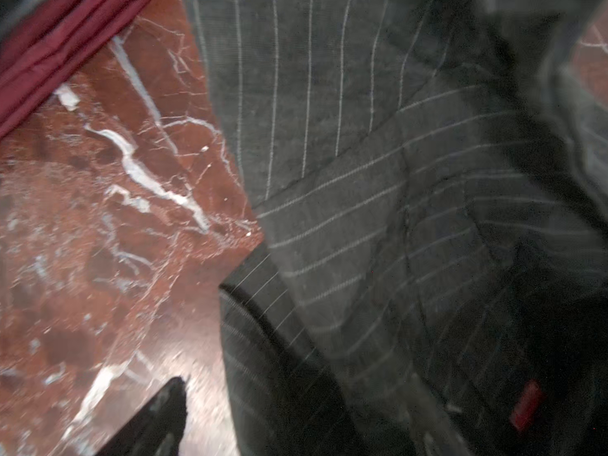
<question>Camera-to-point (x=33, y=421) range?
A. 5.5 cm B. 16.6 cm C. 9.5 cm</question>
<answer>B.</answer>
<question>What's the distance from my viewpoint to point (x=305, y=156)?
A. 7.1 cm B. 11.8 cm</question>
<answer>B.</answer>
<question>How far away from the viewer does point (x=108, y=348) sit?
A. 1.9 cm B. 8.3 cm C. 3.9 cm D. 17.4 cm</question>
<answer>D.</answer>
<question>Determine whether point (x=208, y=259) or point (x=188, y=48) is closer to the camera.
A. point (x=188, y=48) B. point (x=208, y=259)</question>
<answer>B.</answer>
